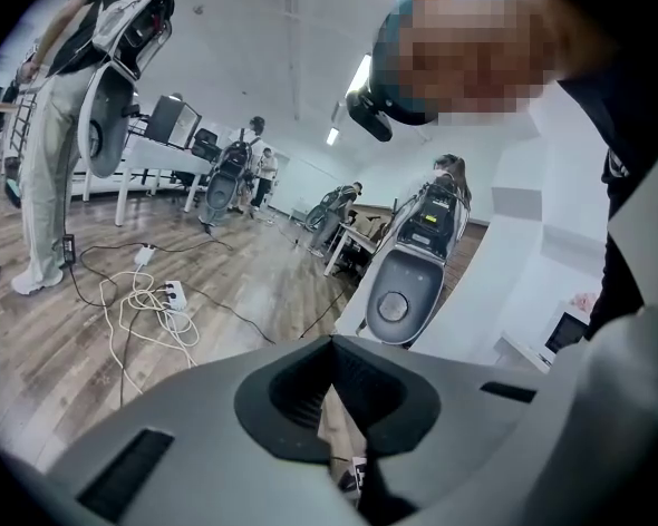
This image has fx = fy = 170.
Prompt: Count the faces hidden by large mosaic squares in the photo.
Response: Just one

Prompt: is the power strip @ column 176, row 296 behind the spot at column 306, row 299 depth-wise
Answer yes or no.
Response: No.

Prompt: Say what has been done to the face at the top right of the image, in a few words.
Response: It's been pixelated

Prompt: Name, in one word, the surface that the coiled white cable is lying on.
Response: Floor

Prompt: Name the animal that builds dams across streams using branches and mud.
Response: The beaver

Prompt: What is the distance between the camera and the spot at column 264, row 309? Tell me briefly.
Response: The depth of the spot at column 264, row 309 is 1194mm.

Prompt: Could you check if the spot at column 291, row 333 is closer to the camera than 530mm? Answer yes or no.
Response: No.

